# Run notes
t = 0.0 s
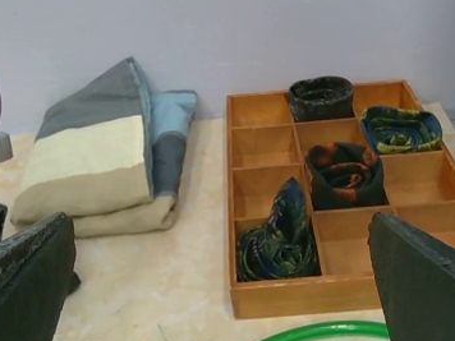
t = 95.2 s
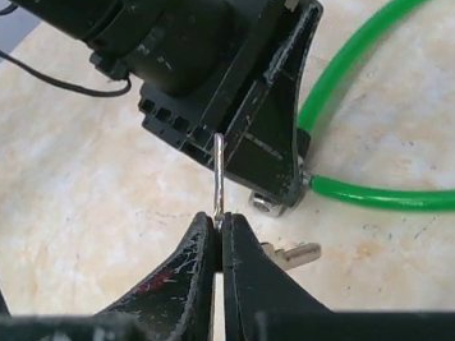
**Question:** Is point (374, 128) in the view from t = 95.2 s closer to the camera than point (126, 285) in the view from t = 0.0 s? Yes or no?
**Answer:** Yes

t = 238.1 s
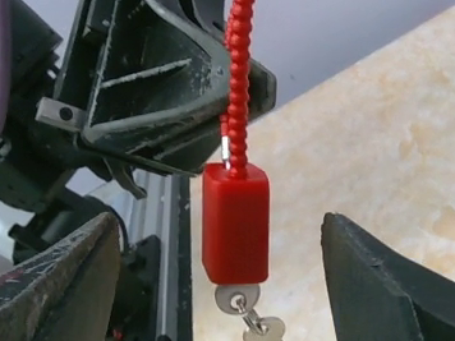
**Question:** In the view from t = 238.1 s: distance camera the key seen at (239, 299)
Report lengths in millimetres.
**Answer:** 156 mm

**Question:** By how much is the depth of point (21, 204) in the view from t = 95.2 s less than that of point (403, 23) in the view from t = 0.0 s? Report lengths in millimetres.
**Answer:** 207 mm

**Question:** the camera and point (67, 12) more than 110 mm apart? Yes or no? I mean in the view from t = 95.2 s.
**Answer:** Yes

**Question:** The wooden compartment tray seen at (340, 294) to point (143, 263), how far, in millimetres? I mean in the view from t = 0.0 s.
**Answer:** 219 mm

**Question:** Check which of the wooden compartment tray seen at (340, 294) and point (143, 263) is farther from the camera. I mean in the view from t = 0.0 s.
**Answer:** Point (143, 263)

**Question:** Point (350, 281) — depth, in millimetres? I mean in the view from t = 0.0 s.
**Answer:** 454 mm

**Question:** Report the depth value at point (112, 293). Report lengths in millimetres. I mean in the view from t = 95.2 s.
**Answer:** 354 mm

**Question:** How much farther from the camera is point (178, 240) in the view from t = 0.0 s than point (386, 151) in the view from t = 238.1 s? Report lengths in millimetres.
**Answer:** 86 mm

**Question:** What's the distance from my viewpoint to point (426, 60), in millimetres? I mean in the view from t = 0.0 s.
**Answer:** 710 mm

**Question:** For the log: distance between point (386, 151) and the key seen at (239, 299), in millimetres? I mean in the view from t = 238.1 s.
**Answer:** 376 mm

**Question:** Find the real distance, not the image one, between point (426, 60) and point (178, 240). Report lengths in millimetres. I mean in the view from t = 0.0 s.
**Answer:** 437 mm

